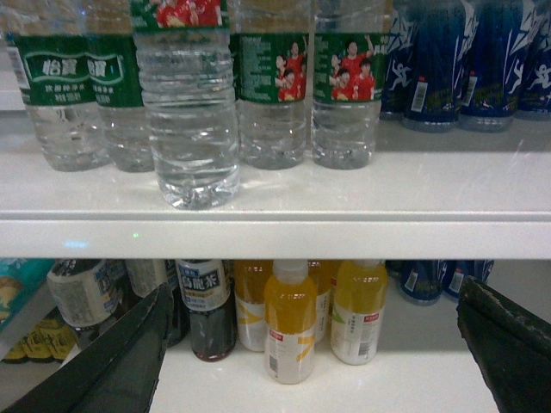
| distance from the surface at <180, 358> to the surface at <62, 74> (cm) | 38 |
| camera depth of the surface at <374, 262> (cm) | 42 |
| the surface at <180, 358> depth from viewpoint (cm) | 49 |
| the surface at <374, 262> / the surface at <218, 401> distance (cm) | 26 |
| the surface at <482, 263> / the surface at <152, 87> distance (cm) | 55 |
